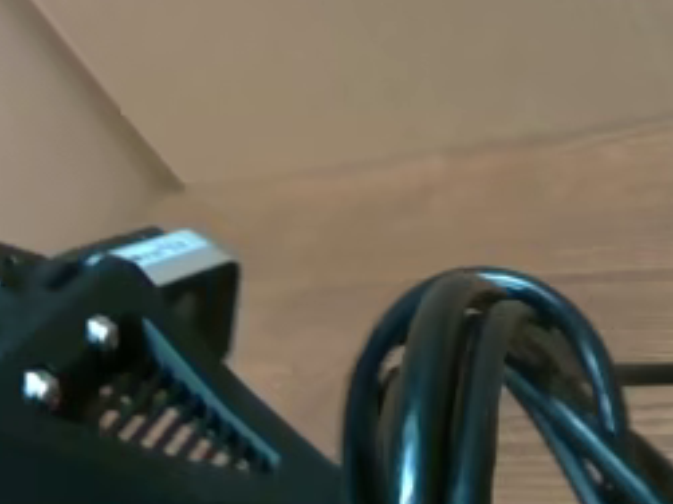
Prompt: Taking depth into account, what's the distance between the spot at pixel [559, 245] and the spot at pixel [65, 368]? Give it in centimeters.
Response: Around 48.0 centimeters.

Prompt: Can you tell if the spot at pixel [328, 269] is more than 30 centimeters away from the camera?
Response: yes

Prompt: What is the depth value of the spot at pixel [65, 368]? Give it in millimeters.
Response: Roughly 188 millimeters.

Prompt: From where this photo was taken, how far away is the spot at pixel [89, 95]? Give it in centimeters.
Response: It's 110.8 centimeters away.

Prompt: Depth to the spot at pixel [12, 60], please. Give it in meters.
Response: The spot at pixel [12, 60] sits about 1.046 meters away.

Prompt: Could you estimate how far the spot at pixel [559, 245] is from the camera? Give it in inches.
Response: 24.2 inches from the camera.

